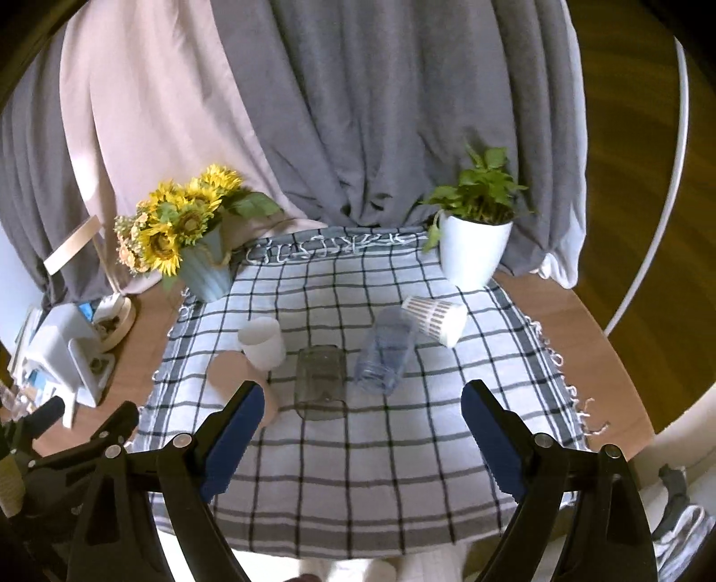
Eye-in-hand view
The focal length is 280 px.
distant one of the sunflower vase at x=199, y=250, the checked cloth at x=358, y=448 = The sunflower vase.
distant one of the pink cup at x=233, y=374, the white striped cup at x=436, y=317 = The white striped cup.
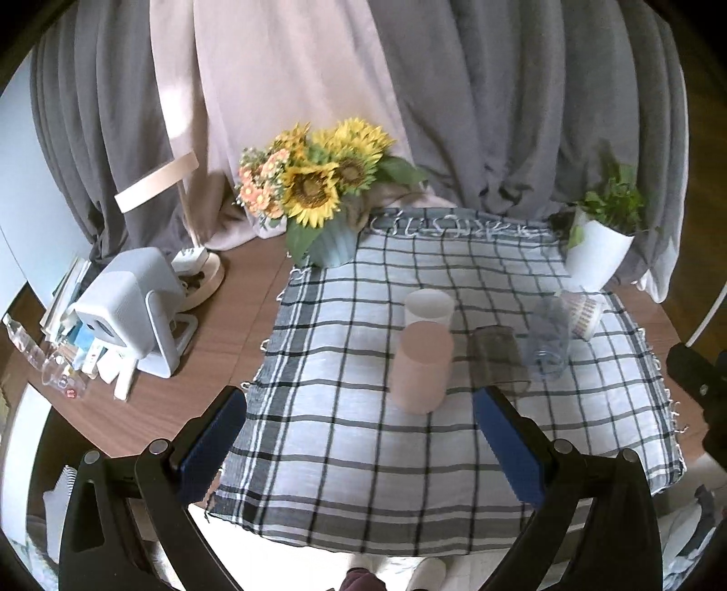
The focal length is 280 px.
distant one of the pink cup at x=420, y=366, the checked cloth at x=346, y=437 = The checked cloth.
distant one of the white striped cup at x=584, y=311, the white fan at x=130, y=308 = The white striped cup.
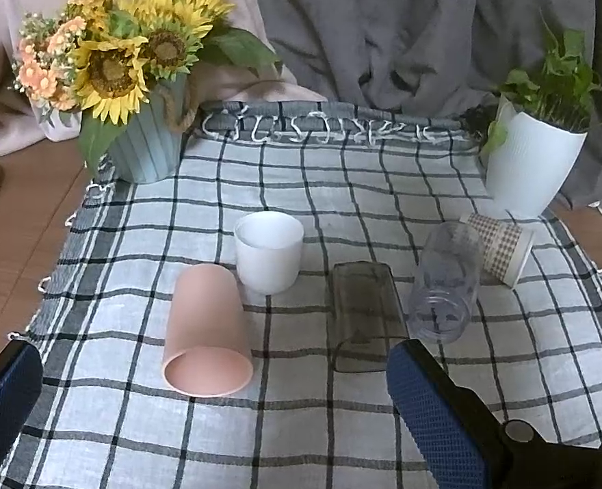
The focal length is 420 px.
distant one of the pink cup at x=207, y=331, the white cup at x=269, y=251 = The white cup.
distant one of the surface at x=490, y=170, the surface at x=282, y=224 = The surface at x=490, y=170.
